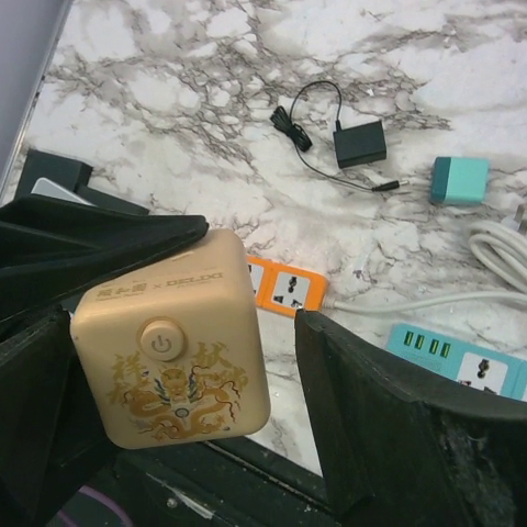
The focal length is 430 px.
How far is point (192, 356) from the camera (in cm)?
12.3
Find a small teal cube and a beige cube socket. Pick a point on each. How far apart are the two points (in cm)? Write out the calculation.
Small teal cube: pixel (459, 179), depth ≈ 39.7 cm
Beige cube socket: pixel (171, 351), depth ≈ 12.1 cm
Gap in the image plane ≈ 26.9 cm
Depth gap = 39.7 − 12.1 = 27.6 cm
Total distance = √(gap in the image plane² + depth gap²) = √(26.9² + 27.6²) = 38.5 cm
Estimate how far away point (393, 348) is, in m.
0.399
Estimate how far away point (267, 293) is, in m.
0.450
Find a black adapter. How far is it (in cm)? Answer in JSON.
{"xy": [360, 144], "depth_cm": 43.5}
